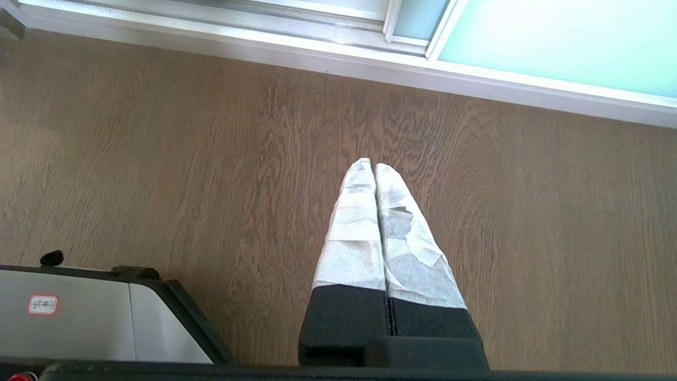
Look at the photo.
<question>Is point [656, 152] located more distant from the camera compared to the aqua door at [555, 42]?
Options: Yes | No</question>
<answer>Yes</answer>
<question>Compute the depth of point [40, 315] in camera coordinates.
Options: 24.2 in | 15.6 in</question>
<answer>15.6 in</answer>
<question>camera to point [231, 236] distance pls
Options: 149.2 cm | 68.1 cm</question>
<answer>68.1 cm</answer>
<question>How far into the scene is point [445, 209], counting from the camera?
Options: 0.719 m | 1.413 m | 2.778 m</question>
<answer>0.719 m</answer>
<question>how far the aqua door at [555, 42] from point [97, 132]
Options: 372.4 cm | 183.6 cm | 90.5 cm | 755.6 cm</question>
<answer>90.5 cm</answer>
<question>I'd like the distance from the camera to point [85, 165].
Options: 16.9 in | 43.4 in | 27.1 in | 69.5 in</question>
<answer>27.1 in</answer>
